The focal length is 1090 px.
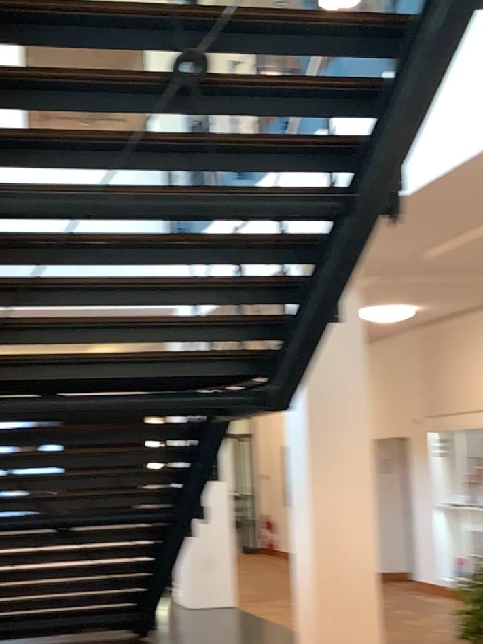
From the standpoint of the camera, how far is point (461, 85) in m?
5.05

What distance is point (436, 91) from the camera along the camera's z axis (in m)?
4.98

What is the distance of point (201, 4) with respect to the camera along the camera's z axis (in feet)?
15.1

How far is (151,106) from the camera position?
497 cm

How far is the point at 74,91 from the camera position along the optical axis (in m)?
4.83
